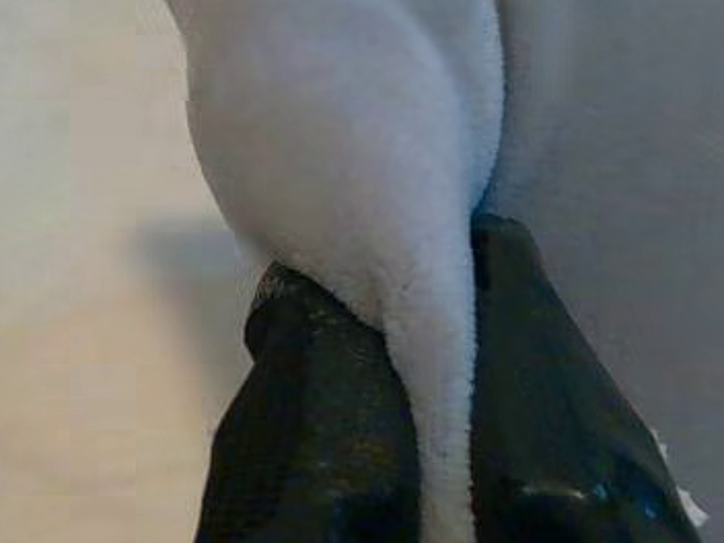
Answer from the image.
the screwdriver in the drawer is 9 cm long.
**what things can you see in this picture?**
a pale fuzzy soft item, two dark gripper fingers, and a plain light and grey background.

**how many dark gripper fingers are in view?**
two

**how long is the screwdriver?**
9 cm

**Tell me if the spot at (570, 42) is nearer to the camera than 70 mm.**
No.

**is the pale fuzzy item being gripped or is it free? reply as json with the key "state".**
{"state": "gripped"}

